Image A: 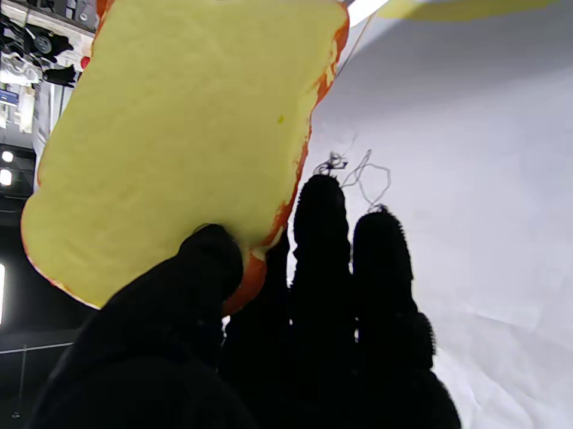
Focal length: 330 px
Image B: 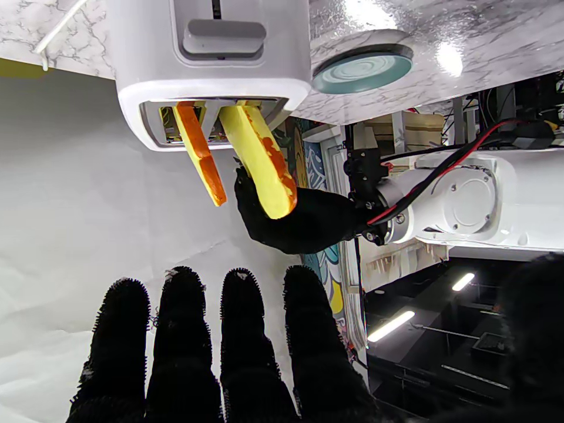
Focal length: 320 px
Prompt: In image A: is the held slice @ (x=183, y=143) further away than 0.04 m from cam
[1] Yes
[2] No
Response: [1]

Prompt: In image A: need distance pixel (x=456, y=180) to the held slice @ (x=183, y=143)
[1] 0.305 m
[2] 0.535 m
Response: [2]

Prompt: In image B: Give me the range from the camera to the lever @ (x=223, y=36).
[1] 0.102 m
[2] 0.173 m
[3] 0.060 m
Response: [2]

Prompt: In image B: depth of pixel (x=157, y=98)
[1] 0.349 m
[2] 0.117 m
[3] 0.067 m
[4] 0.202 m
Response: [4]

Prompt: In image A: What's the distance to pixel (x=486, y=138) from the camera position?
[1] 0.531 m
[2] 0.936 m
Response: [1]

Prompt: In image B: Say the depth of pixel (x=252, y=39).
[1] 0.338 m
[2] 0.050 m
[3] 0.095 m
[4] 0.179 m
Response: [4]

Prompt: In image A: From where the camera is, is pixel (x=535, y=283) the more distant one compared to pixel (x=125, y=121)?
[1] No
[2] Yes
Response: [2]

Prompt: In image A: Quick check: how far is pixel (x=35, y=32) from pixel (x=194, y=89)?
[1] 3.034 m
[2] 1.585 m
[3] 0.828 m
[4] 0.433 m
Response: [2]

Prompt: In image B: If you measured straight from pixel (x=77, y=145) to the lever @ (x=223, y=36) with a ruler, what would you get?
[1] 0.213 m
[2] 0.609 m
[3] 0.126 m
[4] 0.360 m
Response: [2]

